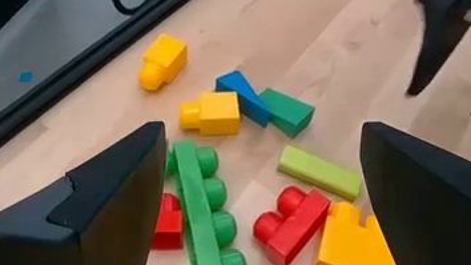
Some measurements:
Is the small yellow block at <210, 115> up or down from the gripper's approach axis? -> down
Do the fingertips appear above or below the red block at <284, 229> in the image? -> above
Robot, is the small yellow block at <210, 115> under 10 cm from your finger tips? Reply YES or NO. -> NO
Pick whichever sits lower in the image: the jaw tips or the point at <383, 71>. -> the jaw tips
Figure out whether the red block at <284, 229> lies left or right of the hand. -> right
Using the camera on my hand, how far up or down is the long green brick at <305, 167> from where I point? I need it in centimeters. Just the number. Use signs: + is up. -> -16.1
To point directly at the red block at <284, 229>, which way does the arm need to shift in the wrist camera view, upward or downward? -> down
